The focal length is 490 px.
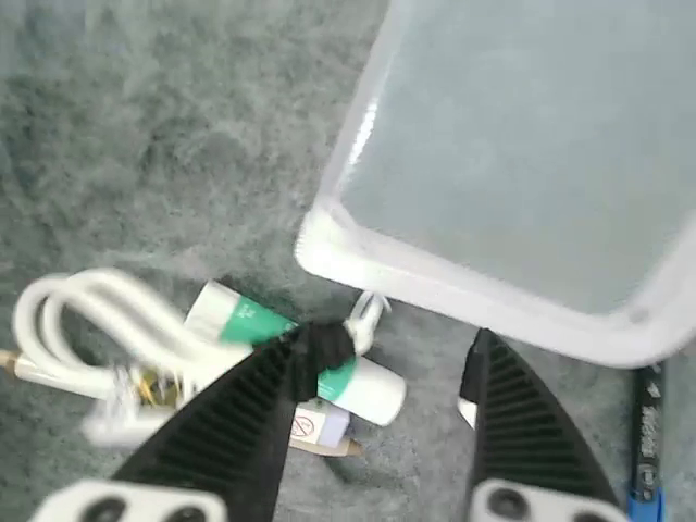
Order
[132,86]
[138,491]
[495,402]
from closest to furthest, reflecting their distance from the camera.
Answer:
1. [138,491]
2. [495,402]
3. [132,86]

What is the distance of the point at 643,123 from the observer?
15.1 centimetres

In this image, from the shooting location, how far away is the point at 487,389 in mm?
108

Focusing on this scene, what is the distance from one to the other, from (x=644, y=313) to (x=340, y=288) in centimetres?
11.0

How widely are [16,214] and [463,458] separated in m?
0.19

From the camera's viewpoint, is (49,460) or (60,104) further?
(49,460)

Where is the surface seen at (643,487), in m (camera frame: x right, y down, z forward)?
(0.117, 0.093, 0.202)

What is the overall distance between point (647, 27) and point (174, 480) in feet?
0.54

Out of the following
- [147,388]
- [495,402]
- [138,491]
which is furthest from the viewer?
[147,388]

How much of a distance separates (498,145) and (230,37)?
87 millimetres

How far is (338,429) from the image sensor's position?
184mm

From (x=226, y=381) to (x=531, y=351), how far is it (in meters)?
0.12

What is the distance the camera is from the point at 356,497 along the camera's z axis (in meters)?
0.22

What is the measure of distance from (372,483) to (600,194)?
14.9 centimetres

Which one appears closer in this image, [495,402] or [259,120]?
[495,402]

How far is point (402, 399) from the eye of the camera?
0.18 m

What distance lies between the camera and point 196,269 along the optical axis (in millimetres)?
171

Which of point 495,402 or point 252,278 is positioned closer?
point 495,402

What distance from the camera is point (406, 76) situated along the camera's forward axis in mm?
146

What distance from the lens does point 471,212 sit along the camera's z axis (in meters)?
0.16

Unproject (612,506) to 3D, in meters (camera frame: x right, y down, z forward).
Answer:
(0.040, 0.038, 0.076)

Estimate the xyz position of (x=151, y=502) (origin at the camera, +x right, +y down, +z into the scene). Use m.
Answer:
(-0.031, 0.036, 0.074)

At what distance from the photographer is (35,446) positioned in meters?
0.20
